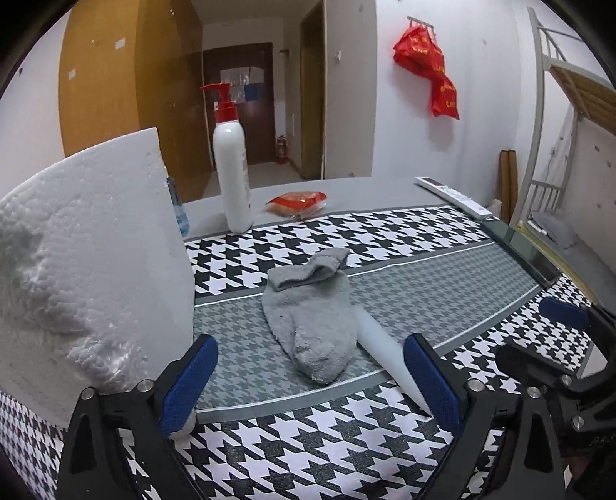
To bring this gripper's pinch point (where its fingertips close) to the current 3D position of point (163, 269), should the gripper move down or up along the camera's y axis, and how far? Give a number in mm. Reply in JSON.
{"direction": "up", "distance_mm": 34}

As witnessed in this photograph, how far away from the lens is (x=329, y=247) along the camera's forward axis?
0.279m

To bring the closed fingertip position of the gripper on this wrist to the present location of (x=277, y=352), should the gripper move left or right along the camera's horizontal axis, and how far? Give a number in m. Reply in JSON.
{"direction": "left", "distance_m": 0.024}

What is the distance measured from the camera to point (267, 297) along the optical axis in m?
0.202

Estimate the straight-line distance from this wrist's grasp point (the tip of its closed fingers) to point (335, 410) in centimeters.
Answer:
6.1

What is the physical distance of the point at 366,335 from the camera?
0.554ft

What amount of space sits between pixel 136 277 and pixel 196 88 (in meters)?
3.276

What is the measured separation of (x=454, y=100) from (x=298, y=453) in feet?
5.471

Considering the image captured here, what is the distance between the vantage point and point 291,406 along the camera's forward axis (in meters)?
0.137

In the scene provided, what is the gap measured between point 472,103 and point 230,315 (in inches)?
75.56

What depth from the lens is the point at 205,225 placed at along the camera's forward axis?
32.9 centimetres

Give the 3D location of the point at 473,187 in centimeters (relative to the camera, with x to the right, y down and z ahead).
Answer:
(134.6, -66.3, 152.6)

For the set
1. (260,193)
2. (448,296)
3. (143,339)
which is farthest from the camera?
(260,193)

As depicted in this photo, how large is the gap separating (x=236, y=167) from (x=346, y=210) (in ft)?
0.575

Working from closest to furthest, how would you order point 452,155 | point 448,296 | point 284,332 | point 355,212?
point 284,332
point 448,296
point 355,212
point 452,155

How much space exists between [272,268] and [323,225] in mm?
107

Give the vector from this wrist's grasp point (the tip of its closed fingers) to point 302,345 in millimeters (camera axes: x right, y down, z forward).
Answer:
(-5, 15, 14)

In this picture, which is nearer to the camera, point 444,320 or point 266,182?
point 444,320

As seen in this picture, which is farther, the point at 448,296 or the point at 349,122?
the point at 349,122

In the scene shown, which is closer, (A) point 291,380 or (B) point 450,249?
(A) point 291,380

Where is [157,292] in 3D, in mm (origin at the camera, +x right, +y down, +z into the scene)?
(-90, 15, 119)

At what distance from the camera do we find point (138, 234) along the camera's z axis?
10.4 centimetres

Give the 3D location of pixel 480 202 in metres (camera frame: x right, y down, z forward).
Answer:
(1.514, -0.580, 1.652)

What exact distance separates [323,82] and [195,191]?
1.603 meters

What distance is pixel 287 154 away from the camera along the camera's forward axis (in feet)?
10.888

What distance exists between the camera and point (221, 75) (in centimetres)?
243.5

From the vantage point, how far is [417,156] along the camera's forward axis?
1.264m
